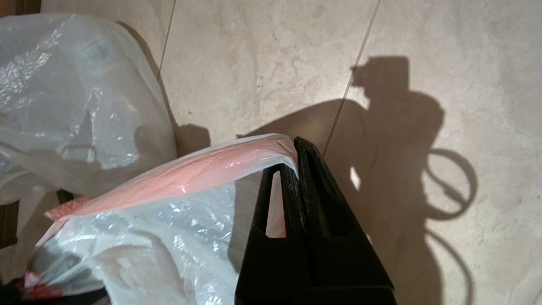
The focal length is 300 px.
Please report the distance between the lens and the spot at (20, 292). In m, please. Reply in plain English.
The depth is 0.231 metres.
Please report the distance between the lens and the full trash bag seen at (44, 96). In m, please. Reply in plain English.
The depth is 0.444 metres.
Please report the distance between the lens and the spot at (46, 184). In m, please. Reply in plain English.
The depth is 0.483 metres.
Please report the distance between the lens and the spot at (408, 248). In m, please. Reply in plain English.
The depth is 0.398 metres.
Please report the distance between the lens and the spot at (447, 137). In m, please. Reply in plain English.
The depth is 0.367 metres.
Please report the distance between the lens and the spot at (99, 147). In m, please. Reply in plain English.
The depth is 0.437 metres.
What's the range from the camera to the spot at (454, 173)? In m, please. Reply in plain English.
Roughly 0.369 metres from the viewpoint.
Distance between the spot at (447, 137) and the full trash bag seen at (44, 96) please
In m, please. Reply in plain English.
0.572 metres
